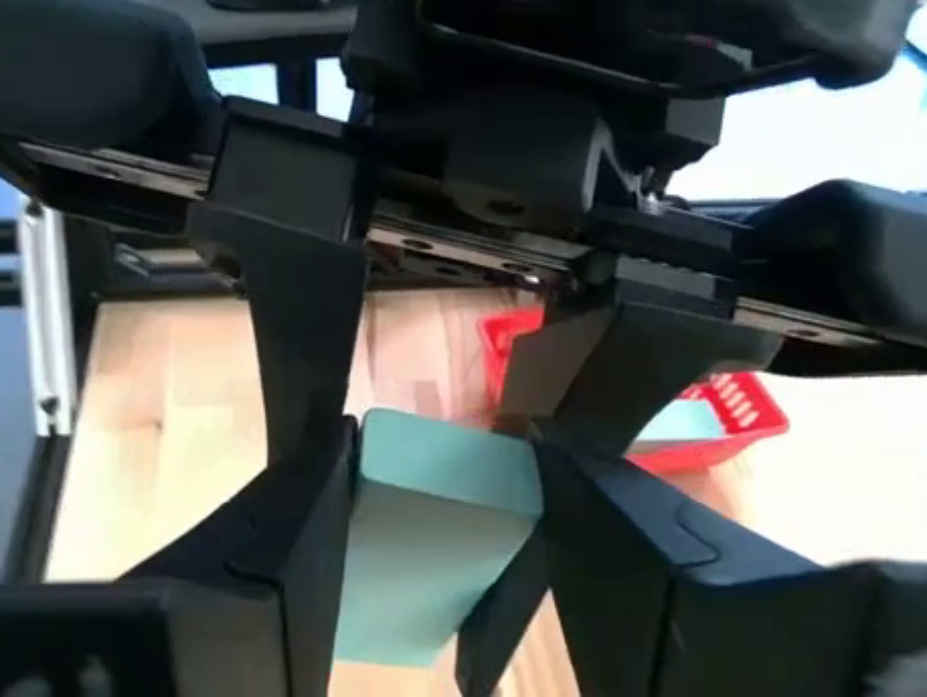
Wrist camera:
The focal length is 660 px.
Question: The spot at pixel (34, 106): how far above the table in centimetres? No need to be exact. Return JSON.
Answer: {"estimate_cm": 30}

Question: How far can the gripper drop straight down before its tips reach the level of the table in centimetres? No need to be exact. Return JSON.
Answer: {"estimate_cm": 26}

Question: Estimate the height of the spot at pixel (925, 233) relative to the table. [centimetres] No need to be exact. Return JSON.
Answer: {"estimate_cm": 29}

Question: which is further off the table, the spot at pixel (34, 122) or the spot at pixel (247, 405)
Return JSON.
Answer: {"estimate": "spot at pixel (34, 122)"}

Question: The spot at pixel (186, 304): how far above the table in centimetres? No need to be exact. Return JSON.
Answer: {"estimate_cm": 0}

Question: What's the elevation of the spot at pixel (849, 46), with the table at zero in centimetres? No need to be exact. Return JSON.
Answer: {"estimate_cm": 32}

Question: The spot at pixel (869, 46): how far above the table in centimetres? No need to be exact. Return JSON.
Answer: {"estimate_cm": 32}

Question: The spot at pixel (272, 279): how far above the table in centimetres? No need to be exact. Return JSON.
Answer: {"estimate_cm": 28}

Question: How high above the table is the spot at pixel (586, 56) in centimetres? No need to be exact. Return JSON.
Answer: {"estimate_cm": 31}

